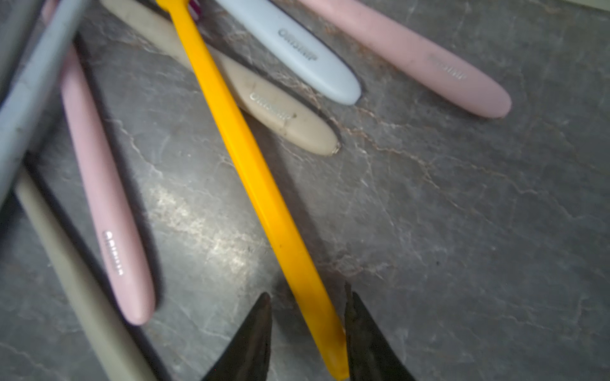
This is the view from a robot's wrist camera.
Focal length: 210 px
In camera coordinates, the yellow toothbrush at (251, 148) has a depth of 8.4 centimetres.
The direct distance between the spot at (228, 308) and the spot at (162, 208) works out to 5.3 centimetres.
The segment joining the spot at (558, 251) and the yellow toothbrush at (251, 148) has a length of 14.8 centimetres.
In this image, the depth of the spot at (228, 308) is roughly 10.1 centimetres.
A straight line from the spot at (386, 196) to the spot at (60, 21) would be 14.5 centimetres long.
